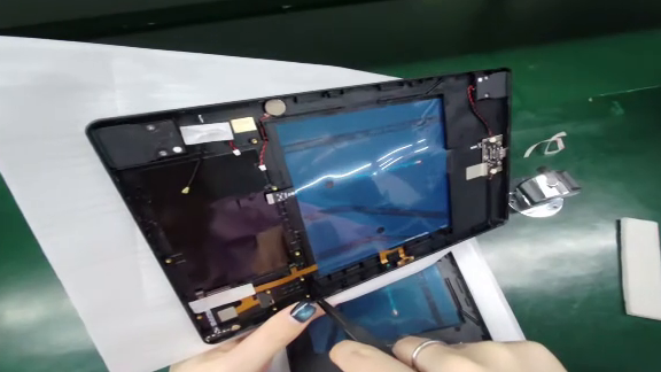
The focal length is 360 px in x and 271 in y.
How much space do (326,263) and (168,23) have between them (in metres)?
0.536

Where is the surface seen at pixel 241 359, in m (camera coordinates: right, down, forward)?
(-0.045, 0.116, 0.183)

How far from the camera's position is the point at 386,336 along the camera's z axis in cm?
27.9

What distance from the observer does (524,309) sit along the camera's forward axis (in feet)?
0.957

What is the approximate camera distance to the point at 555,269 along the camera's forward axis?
0.305 m

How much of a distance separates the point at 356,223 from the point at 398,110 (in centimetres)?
9.1

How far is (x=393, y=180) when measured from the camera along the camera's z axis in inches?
8.46

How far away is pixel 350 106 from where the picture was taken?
0.187m

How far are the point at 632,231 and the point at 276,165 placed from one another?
0.334 metres

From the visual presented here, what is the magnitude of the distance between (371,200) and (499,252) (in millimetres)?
179

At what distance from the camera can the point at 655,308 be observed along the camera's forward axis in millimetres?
277

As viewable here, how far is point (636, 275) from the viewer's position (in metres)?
0.292

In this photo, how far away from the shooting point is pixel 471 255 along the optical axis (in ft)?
0.986

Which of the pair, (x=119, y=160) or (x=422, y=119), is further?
(x=422, y=119)

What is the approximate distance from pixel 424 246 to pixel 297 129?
0.470ft

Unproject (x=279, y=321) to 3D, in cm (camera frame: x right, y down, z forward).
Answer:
(-2.8, 9.8, 19.8)

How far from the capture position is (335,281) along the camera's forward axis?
0.725 feet

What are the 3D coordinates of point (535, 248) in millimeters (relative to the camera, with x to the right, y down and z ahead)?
(187, 75, 315)

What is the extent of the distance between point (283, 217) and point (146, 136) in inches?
3.22
